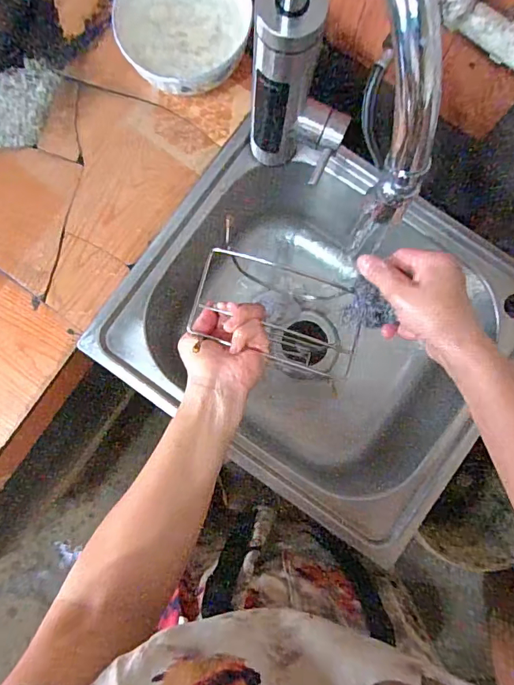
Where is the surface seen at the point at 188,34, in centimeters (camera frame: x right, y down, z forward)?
(-7.9, -35.3, 53.3)

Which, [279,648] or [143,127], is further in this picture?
[143,127]

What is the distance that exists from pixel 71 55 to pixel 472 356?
1.906 feet

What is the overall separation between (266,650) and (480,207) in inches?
21.85

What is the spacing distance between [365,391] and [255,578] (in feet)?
1.073

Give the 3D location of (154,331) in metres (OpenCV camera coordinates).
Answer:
(-0.124, -0.013, 0.542)

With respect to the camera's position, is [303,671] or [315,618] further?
[315,618]

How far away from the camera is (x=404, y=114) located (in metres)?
0.237

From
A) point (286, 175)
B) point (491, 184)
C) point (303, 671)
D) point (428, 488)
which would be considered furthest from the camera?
point (286, 175)

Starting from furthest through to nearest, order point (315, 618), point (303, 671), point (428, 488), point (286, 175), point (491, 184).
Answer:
1. point (286, 175)
2. point (491, 184)
3. point (428, 488)
4. point (315, 618)
5. point (303, 671)

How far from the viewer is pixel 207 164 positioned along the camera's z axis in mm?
554

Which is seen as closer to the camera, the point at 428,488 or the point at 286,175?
the point at 428,488

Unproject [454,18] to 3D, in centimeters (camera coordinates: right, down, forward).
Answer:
(17.7, -29.0, 42.4)

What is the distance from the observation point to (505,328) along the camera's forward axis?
54.4 centimetres

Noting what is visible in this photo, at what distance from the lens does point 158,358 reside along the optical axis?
20.88 inches

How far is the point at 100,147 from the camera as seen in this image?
558mm

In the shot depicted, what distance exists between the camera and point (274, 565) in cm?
46.8

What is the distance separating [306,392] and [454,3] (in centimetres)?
47.2

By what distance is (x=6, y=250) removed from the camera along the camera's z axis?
0.546 meters

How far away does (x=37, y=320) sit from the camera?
544 millimetres

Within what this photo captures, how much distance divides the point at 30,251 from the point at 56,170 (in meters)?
0.104

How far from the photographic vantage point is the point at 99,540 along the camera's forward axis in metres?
0.341

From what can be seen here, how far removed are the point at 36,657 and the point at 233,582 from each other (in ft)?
0.654
